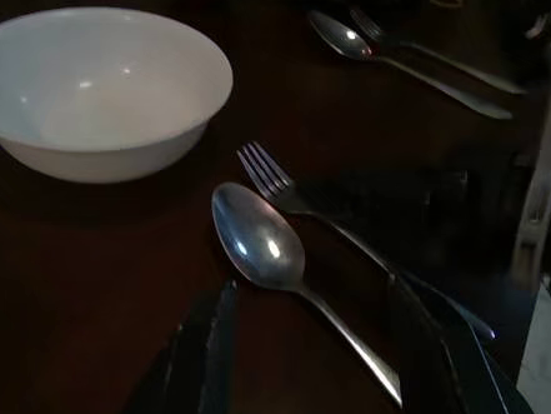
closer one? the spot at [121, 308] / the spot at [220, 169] spot at [121, 308]
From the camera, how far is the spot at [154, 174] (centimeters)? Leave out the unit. 30.4
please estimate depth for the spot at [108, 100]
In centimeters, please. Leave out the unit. 32.5
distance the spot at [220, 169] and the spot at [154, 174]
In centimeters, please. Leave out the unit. 4.1
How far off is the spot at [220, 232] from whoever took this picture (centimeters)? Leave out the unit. 26.4
